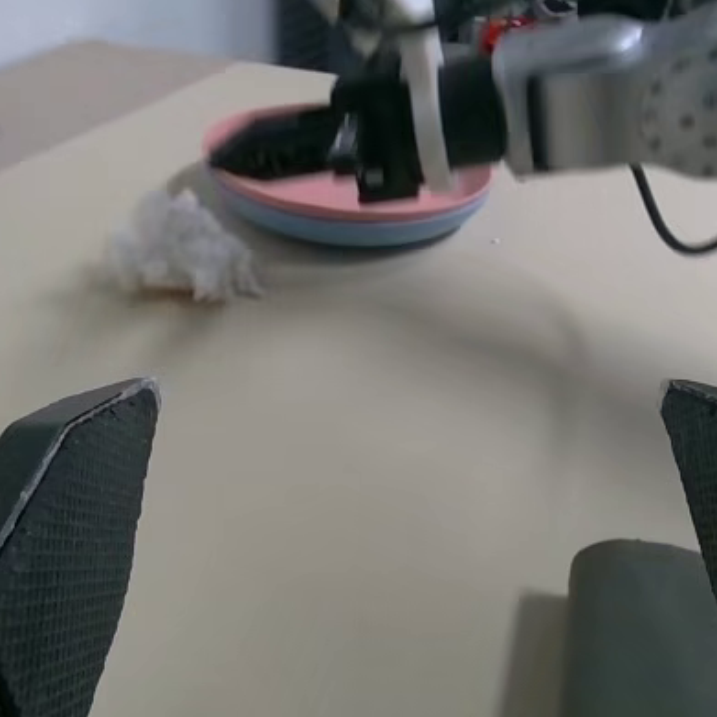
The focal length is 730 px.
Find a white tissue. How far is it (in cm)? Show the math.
Position in the image: (173, 246)
Edges: (114, 234), (250, 253)
Size in pixels = √((250 - 114)² + (253 - 234)²) = 137 px
Real size ≈ 7.3 cm
Depth = focal length × real size / size in pixels = 730 × 7.3 / 137 = 38.9 cm
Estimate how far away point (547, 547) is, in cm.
25.6
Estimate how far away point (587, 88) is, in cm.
29.3
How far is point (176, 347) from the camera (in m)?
0.346
